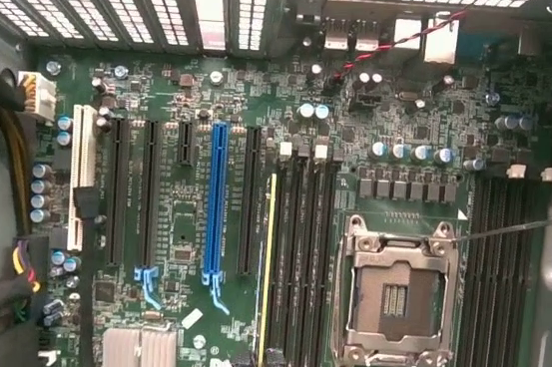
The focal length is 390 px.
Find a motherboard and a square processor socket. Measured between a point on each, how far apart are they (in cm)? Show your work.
Motherboard: at (289, 203), depth ≈ 24.3 cm
Square processor socket: at (398, 325), depth ≈ 24.6 cm
Difference across the image ≈ 10.3 cm
Depth difference = 24.6 - 24.3 = 0.3 cm
Straight-line distance = √(difference across the image² + depth difference²) = √(10.3² + 0.3²) = 10.3 cm
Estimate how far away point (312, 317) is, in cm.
24.7
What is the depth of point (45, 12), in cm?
19.7
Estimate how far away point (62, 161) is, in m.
0.238
